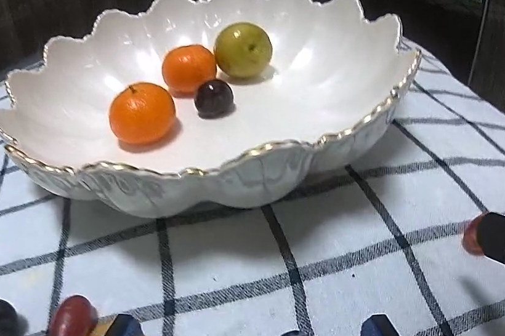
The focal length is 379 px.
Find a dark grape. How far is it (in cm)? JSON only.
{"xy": [213, 98], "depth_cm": 25.3}
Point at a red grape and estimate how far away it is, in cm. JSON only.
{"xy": [71, 325], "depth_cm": 15.1}
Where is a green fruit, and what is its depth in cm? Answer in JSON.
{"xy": [243, 49], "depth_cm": 27.3}
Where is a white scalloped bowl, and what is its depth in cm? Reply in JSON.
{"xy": [255, 185], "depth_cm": 15.4}
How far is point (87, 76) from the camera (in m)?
0.283
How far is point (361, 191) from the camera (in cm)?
21.2
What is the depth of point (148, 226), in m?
0.206
